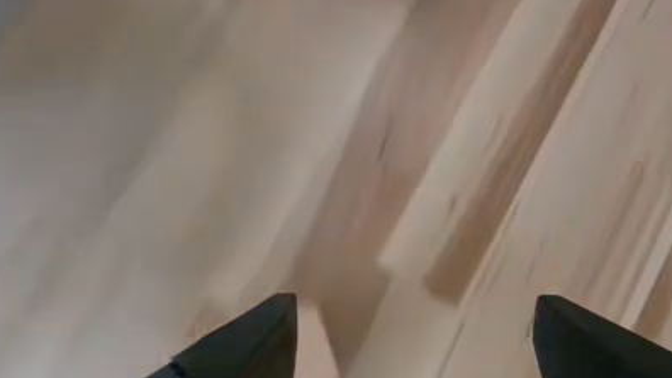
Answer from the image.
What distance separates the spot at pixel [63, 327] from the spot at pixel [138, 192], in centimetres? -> approx. 6.2 cm
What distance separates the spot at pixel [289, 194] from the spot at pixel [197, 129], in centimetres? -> approx. 4.7 cm
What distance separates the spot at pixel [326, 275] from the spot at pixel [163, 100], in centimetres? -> approx. 10.1 cm
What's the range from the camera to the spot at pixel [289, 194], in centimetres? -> approx. 24.4 cm
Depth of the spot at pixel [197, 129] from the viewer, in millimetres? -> approx. 241 mm
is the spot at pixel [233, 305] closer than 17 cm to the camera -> no
